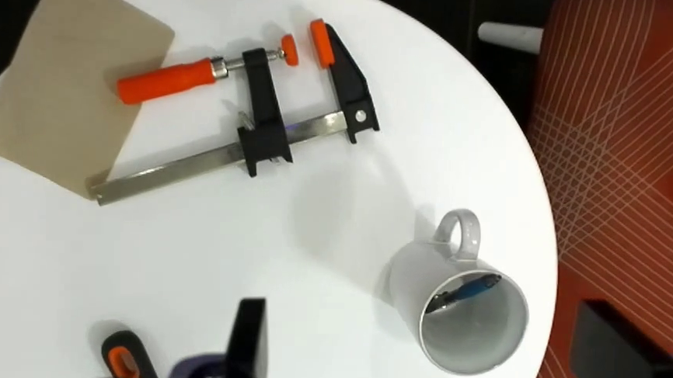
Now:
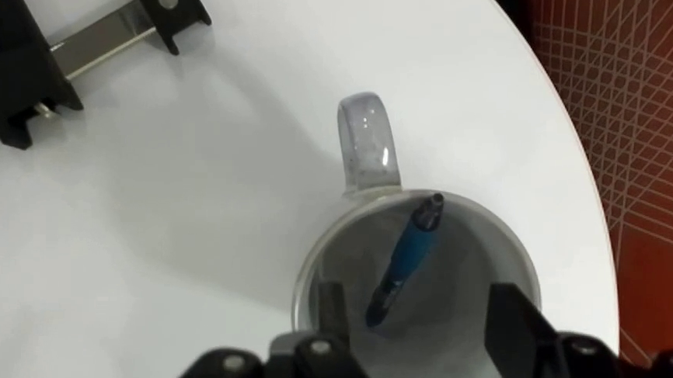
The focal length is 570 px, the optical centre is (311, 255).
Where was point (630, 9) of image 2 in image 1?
[601, 117]
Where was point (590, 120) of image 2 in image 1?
[556, 184]
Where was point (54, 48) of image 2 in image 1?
[286, 125]
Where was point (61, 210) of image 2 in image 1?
[263, 215]
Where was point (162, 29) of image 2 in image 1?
[350, 129]
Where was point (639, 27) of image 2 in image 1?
[604, 130]
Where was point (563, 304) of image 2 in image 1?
hidden
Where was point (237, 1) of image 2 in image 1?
[392, 118]
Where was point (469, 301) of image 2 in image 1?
[487, 315]
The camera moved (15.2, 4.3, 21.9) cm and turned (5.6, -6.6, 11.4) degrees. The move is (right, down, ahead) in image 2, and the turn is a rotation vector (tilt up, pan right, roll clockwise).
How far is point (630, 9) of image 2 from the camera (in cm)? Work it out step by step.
Match in image 1: (601, 117)
Lens distortion: small
Corrected for the turn = (601, 117) rotated by (-5.6, 6.6, -11.4) degrees = (650, 105)
Parallax in y = 105 - 9 = 96 px
Pixels from centre = 105 - 255 = -150 px
Depth = (focal length × move down - pixels from centre × move ahead) / parallax = (570 × 4.3 - (-150) × 21.9) / 96 = (2451 - (-3285)) / 96 = 5736 / 96 = 59.8 cm
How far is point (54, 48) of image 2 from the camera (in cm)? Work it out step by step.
Match in image 1: (286, 125)
Lens distortion: small
Corrected for the turn = (286, 125) rotated by (-5.6, 6.6, -11.4) degrees = (332, 183)
Parallax in x = 332 - 54 = 278 px
Pixels from centre = 332 - 311 = 21 px
Depth = (focal length × move right - pixels from centre × move ahead) / parallax = (570 × 15.2 - 21 × 21.9) / 278 = (8664 - 459.9) / 278 = 8204.1 / 278 = 29.5 cm
